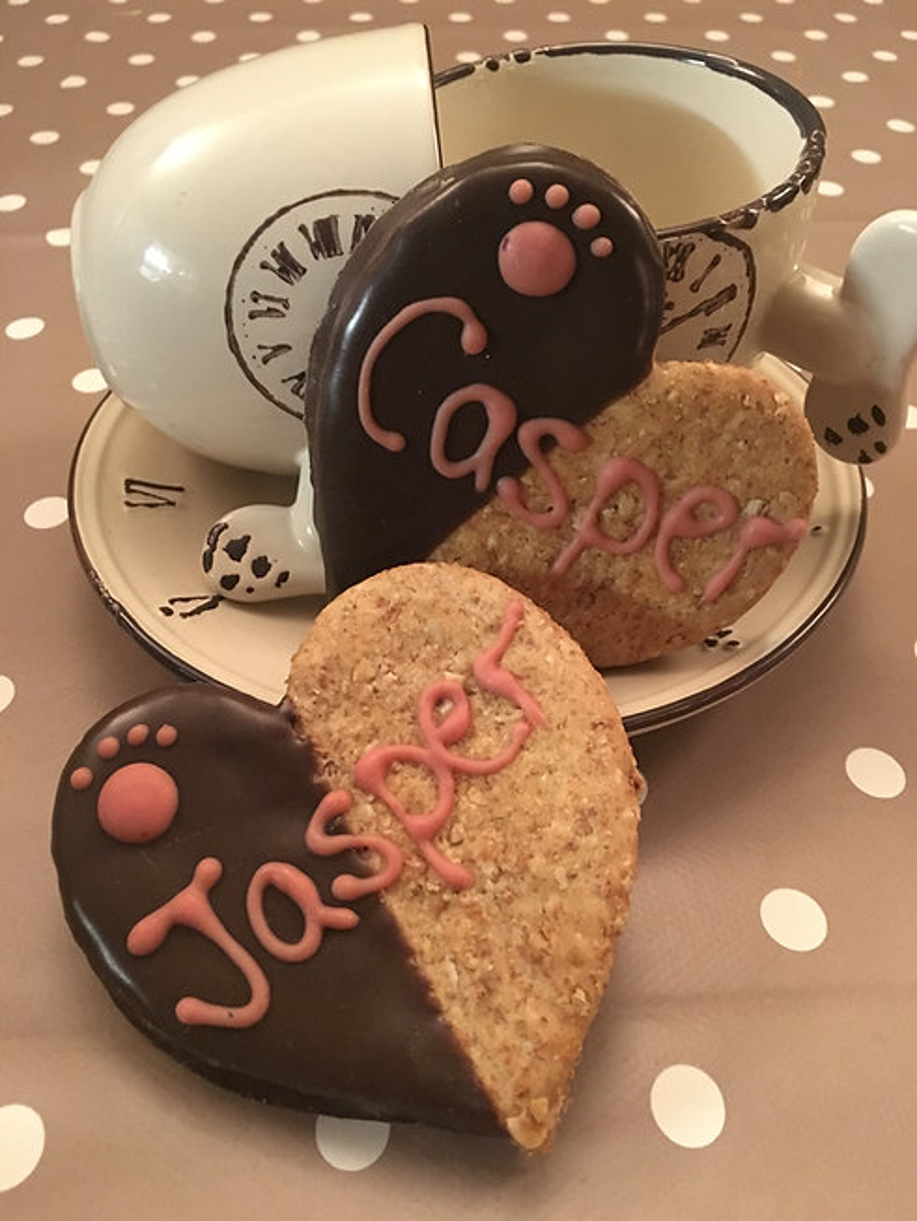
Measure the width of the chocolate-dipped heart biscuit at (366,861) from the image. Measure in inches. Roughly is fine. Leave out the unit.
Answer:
4
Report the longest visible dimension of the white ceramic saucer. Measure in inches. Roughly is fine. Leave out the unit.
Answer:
6
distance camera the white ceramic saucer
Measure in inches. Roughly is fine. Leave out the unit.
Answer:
13
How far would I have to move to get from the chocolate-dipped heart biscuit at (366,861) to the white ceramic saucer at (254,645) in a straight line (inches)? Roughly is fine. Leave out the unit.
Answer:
2
